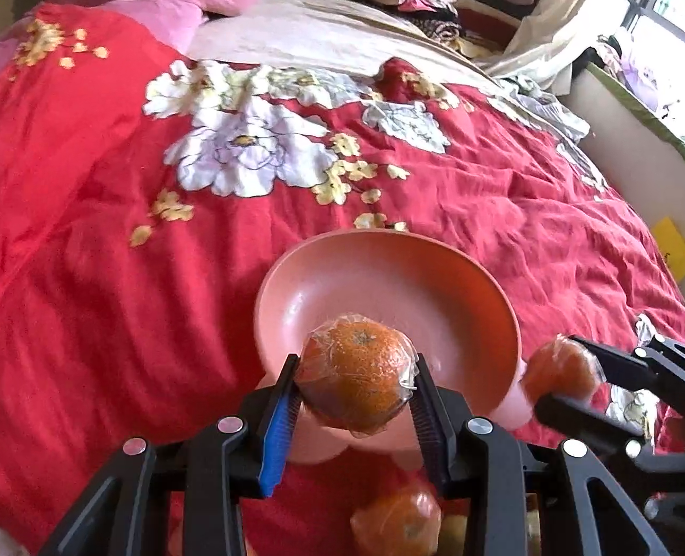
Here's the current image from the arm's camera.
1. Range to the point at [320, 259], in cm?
19.3
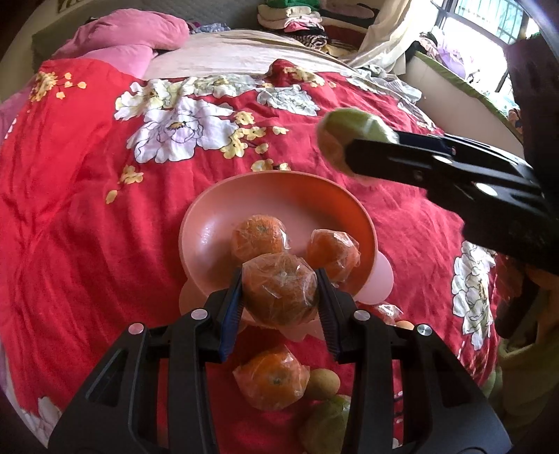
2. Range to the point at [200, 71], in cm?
42.2
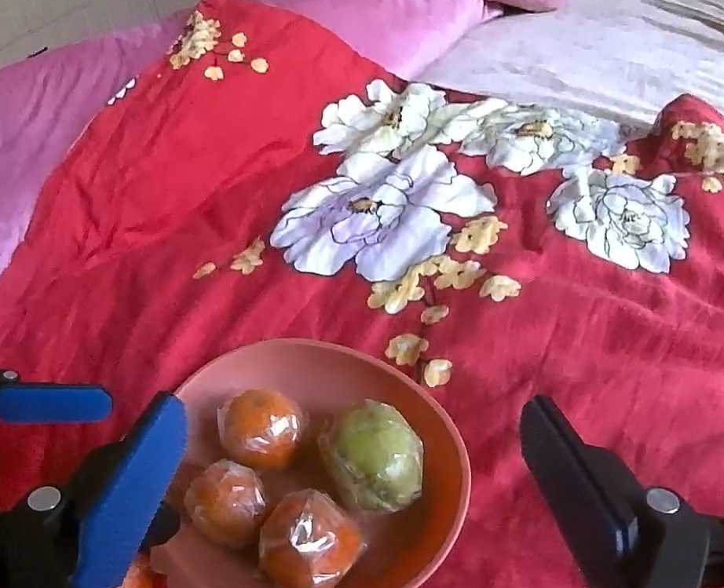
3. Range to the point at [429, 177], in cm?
36.5
